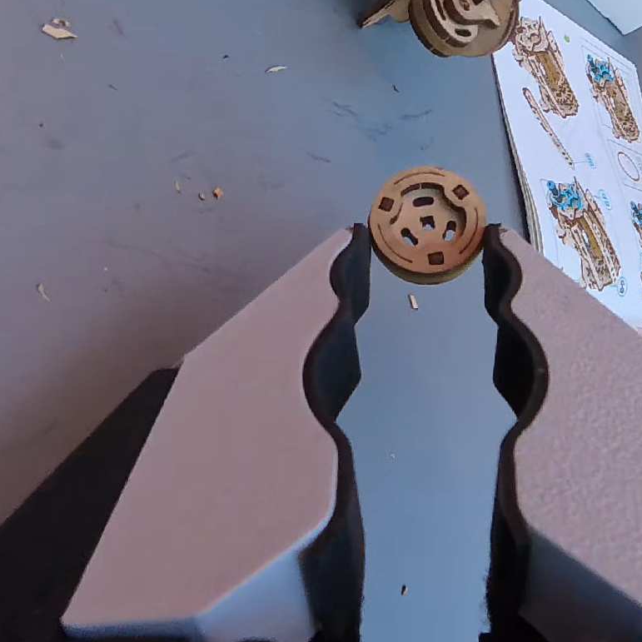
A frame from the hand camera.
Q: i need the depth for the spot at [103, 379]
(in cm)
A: 14.4
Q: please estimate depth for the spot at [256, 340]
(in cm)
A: 10.4
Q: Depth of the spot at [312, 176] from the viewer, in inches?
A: 7.4
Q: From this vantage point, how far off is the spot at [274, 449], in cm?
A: 8.5
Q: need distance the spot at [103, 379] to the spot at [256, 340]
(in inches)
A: 2.1
